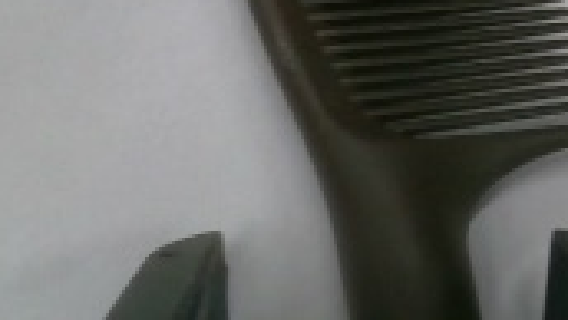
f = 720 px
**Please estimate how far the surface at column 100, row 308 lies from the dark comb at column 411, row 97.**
57mm.

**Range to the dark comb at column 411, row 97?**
98mm.

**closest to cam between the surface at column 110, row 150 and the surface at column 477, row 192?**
The surface at column 477, row 192.

